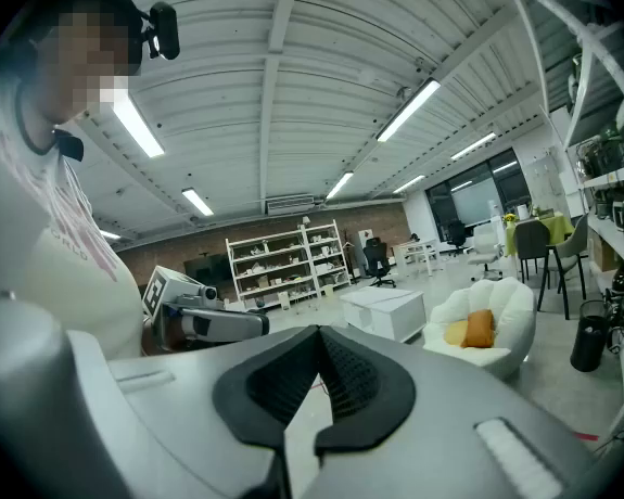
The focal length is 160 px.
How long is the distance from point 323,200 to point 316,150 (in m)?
2.134

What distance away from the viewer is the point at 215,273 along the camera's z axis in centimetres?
394.9

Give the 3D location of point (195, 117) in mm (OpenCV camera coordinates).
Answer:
(-1372, -1512, 1362)

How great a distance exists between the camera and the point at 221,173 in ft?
8.482

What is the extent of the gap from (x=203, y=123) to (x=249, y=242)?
2937 millimetres

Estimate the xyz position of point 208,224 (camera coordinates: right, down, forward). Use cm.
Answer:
(-294.3, -70.9, 425.2)

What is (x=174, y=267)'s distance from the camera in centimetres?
383.0

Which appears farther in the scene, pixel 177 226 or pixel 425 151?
pixel 177 226

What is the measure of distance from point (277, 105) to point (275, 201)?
8.678 ft

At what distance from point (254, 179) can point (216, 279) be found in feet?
8.822

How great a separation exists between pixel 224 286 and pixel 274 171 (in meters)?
3.071

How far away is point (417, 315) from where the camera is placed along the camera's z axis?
1.347m

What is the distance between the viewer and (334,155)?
2.939 m

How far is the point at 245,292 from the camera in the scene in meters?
3.812

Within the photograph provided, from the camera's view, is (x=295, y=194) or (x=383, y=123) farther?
(x=295, y=194)

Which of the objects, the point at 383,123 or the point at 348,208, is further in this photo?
the point at 348,208

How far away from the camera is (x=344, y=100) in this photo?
1655 millimetres

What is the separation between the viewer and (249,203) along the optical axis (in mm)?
3998

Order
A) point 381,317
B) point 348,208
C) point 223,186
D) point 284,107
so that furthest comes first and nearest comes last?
1. point 348,208
2. point 223,186
3. point 284,107
4. point 381,317

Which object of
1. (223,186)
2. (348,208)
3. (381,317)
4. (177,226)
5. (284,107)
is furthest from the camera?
(348,208)

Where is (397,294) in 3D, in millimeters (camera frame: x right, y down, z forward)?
(915, 490, 1601)

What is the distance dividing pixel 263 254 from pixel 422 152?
187.71 inches

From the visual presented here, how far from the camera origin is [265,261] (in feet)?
14.065
